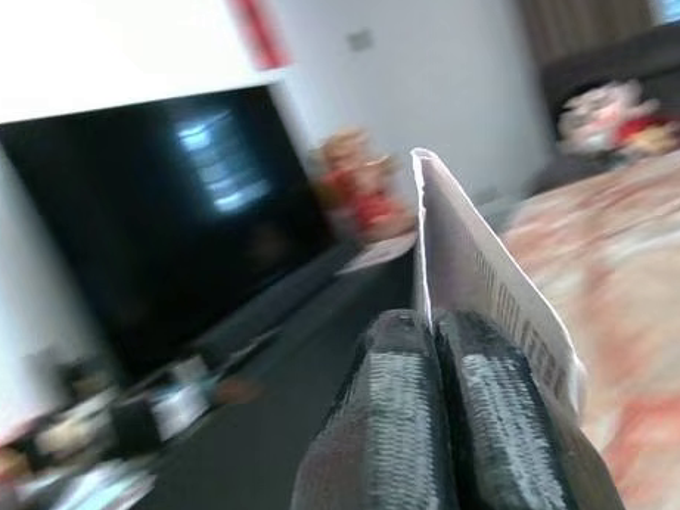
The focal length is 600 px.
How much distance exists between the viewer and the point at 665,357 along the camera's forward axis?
1.250 feet

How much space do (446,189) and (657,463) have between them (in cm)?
24.7

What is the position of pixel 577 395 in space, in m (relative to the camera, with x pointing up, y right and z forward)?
(-0.025, 0.042, 0.101)

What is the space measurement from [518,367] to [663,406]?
324mm

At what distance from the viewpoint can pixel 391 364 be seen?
69mm

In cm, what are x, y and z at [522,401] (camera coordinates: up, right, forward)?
(-1.6, 2.0, 6.3)

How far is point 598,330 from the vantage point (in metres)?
0.457

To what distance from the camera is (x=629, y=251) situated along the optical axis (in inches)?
23.15

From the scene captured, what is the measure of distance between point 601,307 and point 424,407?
19.06 inches

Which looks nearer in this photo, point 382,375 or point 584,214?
point 382,375

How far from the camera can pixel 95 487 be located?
0.900 meters

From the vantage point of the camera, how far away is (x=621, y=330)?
1.449 ft

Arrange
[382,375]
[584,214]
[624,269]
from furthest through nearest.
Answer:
[584,214], [624,269], [382,375]

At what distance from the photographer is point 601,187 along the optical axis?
0.876m

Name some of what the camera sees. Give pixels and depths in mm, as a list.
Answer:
- card [477,264]: 122 mm

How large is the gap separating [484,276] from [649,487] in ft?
0.733

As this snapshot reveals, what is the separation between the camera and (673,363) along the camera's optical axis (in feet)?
1.219

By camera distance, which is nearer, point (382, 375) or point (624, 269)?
point (382, 375)
